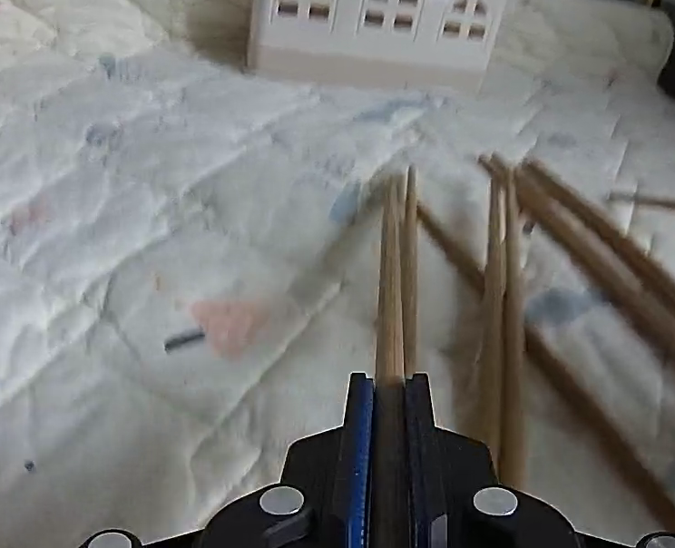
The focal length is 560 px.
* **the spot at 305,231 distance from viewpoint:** 244 millimeters
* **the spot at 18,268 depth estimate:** 198 millimeters
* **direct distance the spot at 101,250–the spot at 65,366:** 62 millimeters
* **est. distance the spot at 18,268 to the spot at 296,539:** 177 millimeters
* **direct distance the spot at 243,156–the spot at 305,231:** 72 millimeters
